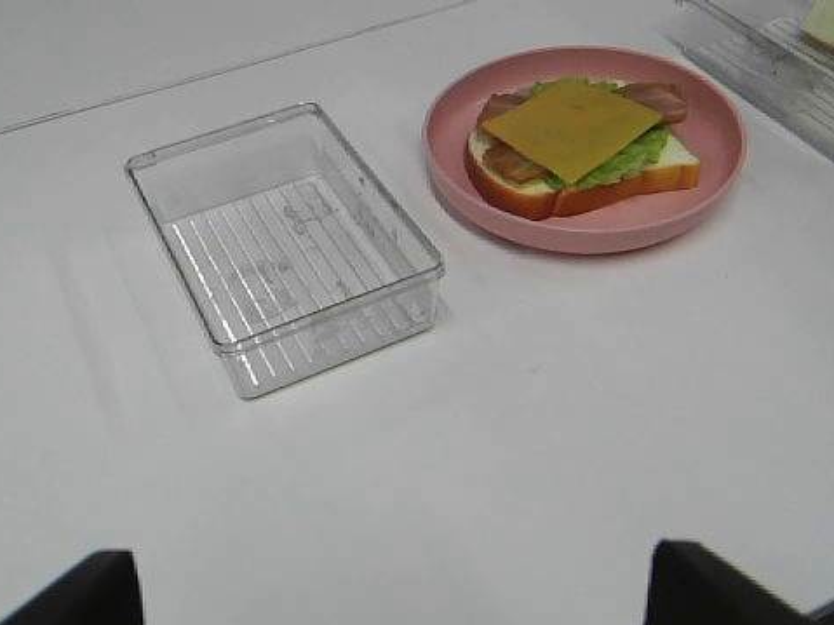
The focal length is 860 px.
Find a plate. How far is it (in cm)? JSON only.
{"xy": [650, 218], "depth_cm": 54.6}
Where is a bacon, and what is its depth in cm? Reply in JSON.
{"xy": [662, 96], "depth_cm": 58.8}
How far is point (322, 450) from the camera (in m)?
0.45
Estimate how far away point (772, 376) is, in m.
0.46
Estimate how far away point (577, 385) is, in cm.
46.7
